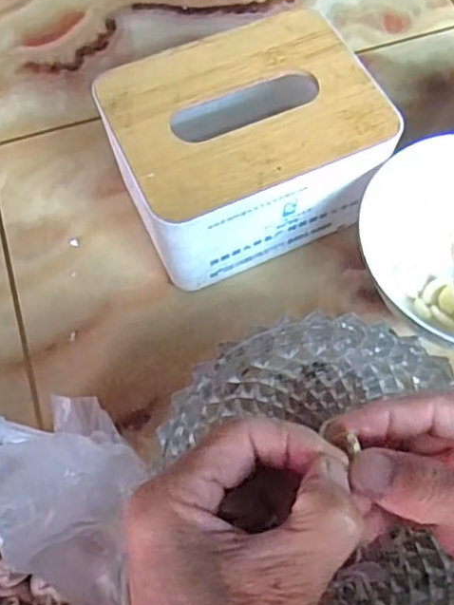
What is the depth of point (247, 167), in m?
0.37
